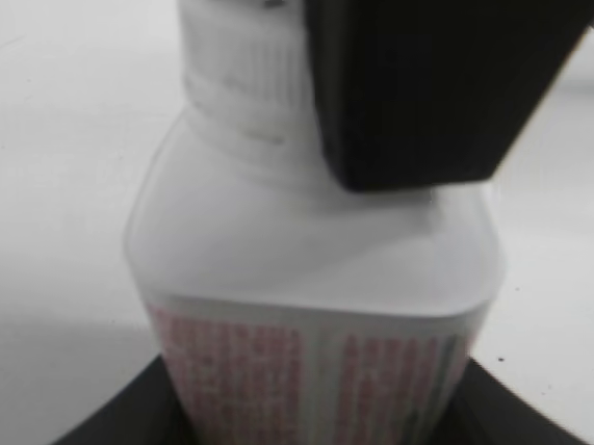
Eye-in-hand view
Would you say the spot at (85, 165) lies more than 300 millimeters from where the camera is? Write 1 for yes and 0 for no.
0
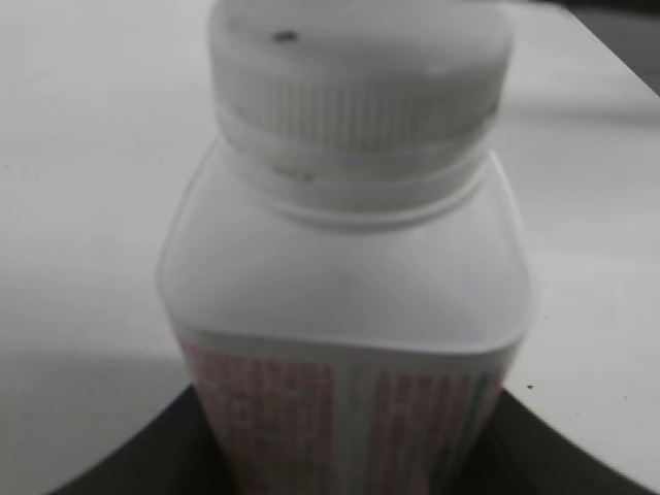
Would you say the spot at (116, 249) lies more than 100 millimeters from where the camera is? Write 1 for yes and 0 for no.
1
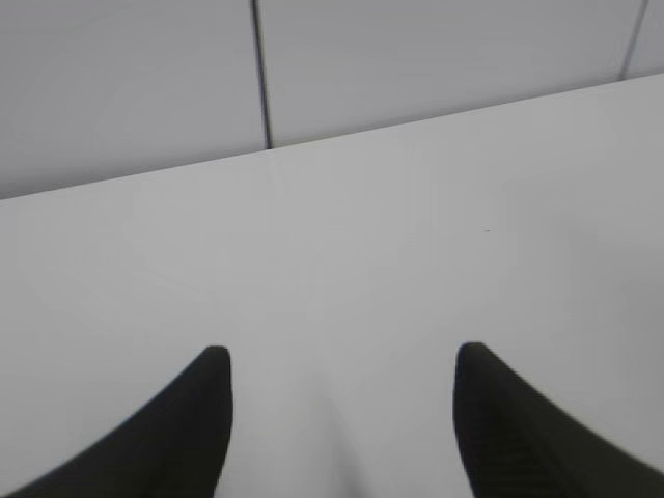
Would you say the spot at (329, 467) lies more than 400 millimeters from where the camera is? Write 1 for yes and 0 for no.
0
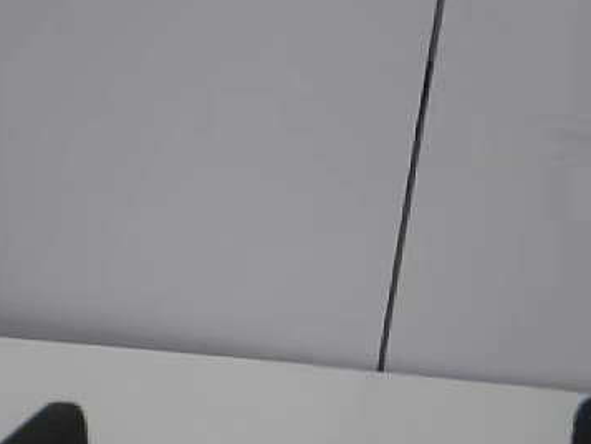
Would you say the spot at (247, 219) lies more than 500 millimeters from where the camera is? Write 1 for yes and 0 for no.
1
